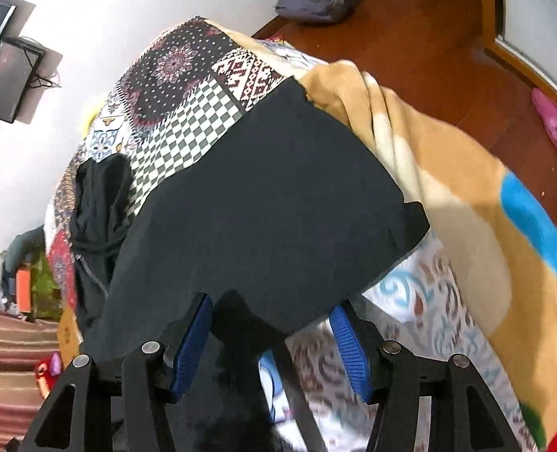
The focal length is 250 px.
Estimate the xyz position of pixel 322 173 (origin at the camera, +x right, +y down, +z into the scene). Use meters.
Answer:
(0.023, -0.028, 0.127)

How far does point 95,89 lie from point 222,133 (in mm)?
1145

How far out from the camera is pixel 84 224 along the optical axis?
0.942ft

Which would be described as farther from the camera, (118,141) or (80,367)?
(118,141)

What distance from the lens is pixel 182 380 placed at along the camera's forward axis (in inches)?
2.53

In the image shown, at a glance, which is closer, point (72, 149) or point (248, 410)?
point (248, 410)

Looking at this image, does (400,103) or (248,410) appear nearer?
(248,410)

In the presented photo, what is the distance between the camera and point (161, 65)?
0.39m

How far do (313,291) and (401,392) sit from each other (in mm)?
64

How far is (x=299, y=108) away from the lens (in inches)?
5.92

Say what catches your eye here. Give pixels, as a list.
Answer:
- pink slipper [554,120]
- tan blanket [457,172]

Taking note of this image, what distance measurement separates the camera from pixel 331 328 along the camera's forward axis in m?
0.11

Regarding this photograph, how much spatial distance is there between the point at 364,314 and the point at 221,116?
28.8 centimetres

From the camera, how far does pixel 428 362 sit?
2.55 inches

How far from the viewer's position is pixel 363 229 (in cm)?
10.9

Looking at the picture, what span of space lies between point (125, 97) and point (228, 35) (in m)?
0.25

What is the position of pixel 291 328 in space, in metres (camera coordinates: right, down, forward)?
(0.006, 0.048, 0.110)

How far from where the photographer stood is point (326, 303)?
108 mm
